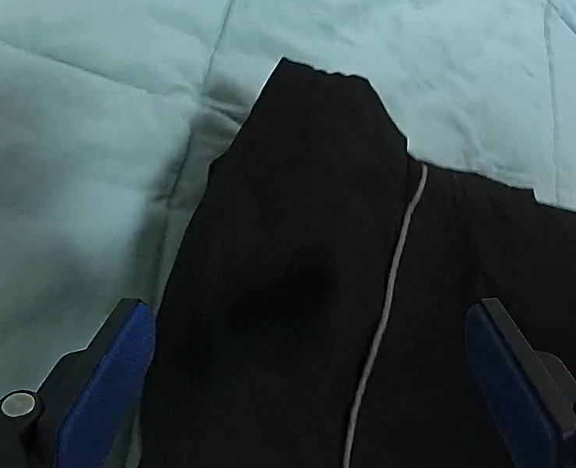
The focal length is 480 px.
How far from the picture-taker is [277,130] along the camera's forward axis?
0.764 ft

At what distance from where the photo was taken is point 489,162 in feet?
1.206

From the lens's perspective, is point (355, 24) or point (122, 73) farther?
point (355, 24)

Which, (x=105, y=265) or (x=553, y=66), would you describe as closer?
(x=105, y=265)

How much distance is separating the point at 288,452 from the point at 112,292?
107mm

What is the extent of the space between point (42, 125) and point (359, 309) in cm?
17.2

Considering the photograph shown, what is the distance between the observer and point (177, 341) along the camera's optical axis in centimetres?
20.8

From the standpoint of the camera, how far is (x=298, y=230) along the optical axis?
0.745ft

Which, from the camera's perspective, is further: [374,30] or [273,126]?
[374,30]

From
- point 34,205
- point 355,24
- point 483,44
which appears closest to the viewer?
point 34,205

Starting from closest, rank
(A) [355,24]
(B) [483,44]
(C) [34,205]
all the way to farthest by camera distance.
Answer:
(C) [34,205], (A) [355,24], (B) [483,44]

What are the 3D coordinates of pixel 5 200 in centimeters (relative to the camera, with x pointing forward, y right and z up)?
(18.0, -11.9, 1.1)

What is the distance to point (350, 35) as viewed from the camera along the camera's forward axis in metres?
0.295

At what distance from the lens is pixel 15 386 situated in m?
0.173

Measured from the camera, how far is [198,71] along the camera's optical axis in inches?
9.24

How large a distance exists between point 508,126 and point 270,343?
301mm

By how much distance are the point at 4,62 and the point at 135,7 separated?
0.238 ft

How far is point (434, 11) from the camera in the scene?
13.76 inches

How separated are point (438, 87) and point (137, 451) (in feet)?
1.023

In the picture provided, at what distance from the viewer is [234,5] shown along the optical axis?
9.80 inches

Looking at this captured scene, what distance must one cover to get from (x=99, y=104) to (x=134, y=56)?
31 millimetres

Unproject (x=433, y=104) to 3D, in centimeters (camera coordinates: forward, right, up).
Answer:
(33.5, 10.6, 9.3)

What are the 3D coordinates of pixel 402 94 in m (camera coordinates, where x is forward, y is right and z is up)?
(0.318, 0.079, 0.095)
